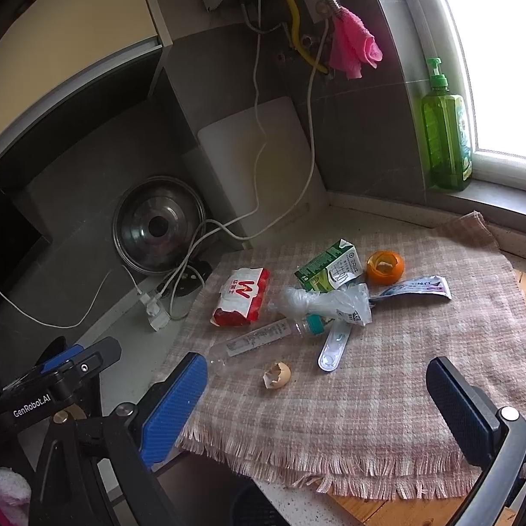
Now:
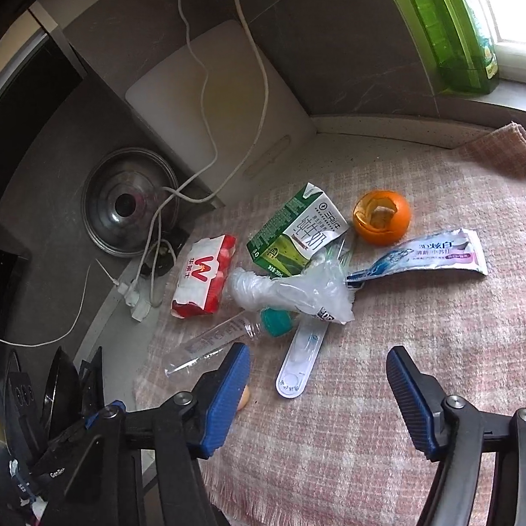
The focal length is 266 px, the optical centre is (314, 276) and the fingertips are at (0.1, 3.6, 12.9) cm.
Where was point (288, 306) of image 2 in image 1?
[330, 311]
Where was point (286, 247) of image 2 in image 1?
[323, 278]
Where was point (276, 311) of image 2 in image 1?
[319, 316]
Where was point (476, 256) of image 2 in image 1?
[445, 289]
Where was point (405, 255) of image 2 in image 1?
[402, 287]
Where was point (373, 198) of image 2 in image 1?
[381, 254]
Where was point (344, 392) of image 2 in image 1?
[367, 364]
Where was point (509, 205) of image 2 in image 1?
[466, 263]
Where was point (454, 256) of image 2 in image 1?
[431, 288]
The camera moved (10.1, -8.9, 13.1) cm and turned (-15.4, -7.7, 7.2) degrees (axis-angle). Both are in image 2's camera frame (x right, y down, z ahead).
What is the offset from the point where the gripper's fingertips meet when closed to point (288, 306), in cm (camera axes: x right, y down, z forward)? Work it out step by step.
Match in image 1: (330, 311)
Lens distortion: small
With the camera's turn undone = (330, 311) rotated by (15.4, 7.7, -7.2) degrees = (366, 234)
Shift in x = 366 - 288 = 78 px
Pixels from centre = 366 - 314 = 52 px
Depth = (focal length * move right - pixels from centre * move ahead) / shift = (266 * 10.1 - 52 * 13.1) / 78 = (2686.6 - 681.2) / 78 = 2005.4 / 78 = 25.7 cm
Right of the camera = (x - centre x) * depth / focal length = (288 - 314) * 25.7 / 266 = -2.5 cm
Down from the camera = (y - centre y) * depth / focal length = (306 - 276) * 25.7 / 266 = 2.9 cm
Offset = (right, down, depth) - fingertips = (-2.5, 2.9, 25.7) - (0.1, 3.6, 12.9) = (-2.6, -0.7, 12.8) cm
Would closing now pinch that exact spot? no
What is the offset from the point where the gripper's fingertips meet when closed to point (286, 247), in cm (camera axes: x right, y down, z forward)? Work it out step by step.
Match in image 1: (323, 278)
Lens distortion: small
With the camera's turn undone = (323, 278) rotated by (15.4, 7.7, -7.2) degrees = (356, 201)
Shift in x = 356 - 286 = 70 px
Pixels from centre = 356 - 314 = 42 px
Depth = (focal length * move right - pixels from centre * move ahead) / shift = (266 * 10.1 - 42 * 13.1) / 70 = (2686.6 - 550.2) / 70 = 2136.4 / 70 = 30.5 cm
Right of the camera = (x - centre x) * depth / focal length = (286 - 314) * 30.5 / 266 = -3.2 cm
Down from the camera = (y - centre y) * depth / focal length = (247 - 276) * 30.5 / 266 = -3.3 cm
Offset = (right, down, depth) - fingertips = (-3.2, -3.3, 30.5) - (0.1, 3.6, 12.9) = (-3.3, -6.9, 17.6) cm
Would closing now pinch that exact spot? no
